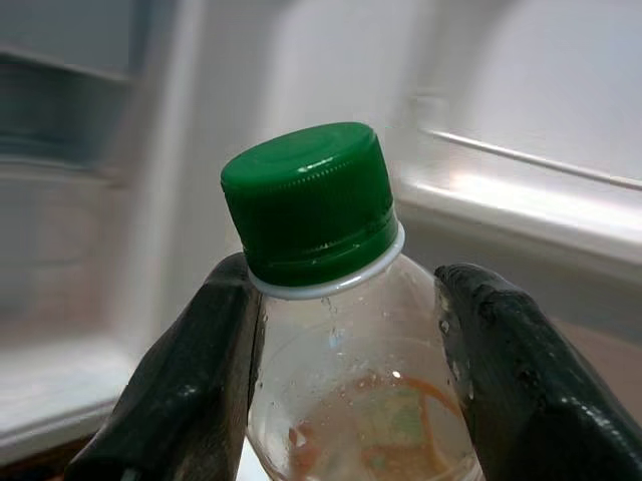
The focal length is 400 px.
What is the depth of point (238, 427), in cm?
7.5
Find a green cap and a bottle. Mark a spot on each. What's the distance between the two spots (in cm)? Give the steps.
Green cap: pixel (308, 194), depth ≈ 6.4 cm
Bottle: pixel (353, 401), depth ≈ 9.4 cm
Gap across the image ≈ 4.6 cm
Depth gap = 9.4 - 6.4 = 3.0 cm
Distance = √(gap across the image² + depth gap²) = √(4.6² + 3.0²) = 5.5 cm
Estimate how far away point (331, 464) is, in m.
0.099
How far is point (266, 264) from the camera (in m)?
0.073
